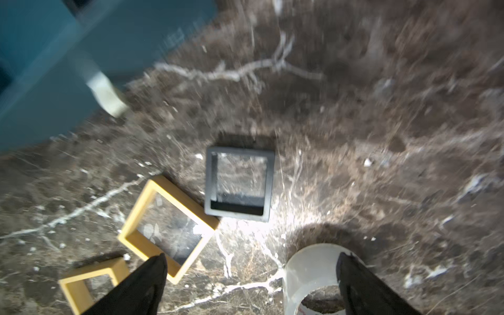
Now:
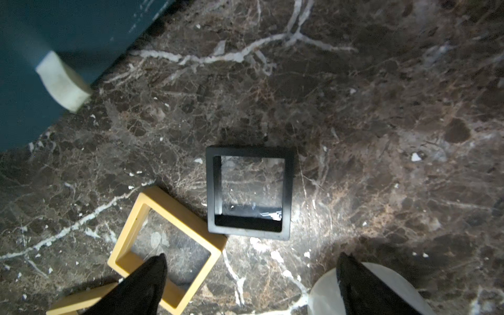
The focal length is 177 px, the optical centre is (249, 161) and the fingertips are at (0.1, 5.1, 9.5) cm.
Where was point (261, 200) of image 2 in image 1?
[248, 190]
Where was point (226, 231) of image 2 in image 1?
[219, 214]
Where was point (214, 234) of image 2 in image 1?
[209, 216]
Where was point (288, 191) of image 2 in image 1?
[269, 184]
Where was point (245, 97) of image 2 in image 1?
[239, 107]
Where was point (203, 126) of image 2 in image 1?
[204, 129]
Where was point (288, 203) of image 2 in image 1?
[269, 193]
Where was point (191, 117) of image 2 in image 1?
[194, 121]
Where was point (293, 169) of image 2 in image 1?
[275, 167]
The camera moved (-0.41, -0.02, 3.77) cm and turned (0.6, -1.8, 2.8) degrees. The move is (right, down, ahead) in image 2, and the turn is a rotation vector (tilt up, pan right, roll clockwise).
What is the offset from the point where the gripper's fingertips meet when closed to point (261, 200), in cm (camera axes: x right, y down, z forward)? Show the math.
In image 1: (248, 190)
Lens distortion: small
Corrected for the turn = (248, 190) rotated by (-0.6, 1.8, -2.8) degrees = (255, 192)
Shift in y = 192 - 200 = -8 px, too small to triangulate
Depth ≈ 16.1 cm
Right of the camera ≈ 1.1 cm
Down from the camera ≈ 3.3 cm
From the fingertips = (right, down, depth) - fingertips = (1.1, 3.3, 16.1) - (0.1, 5.1, 9.5) = (1.0, -1.8, 6.6) cm
Between the fingers? no
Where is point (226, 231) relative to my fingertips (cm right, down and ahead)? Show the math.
In image 1: (219, 214)
Lens distortion: small
Corrected for the turn = (219, 214) rotated by (-0.6, 1.8, -2.8) degrees = (227, 217)
Shift in y = 217 - 231 = -14 px
Pixels from centre = 217 - 161 = 56 px
Depth = (focal length × move down - pixels from centre × move ahead) / shift = (177 × (-0.02) - 56 × 3.77) / (-14) = (-3.54 - 211.12) / (-14) = -214.66 / (-14) = 15.3 cm
Right of the camera ≈ -2.0 cm
Down from the camera ≈ 5.6 cm
From the fingertips = (right, down, depth) - fingertips = (-2.0, 5.6, 15.3) - (0.1, 5.1, 9.5) = (-2.1, 0.5, 5.8) cm
Between the fingers? no
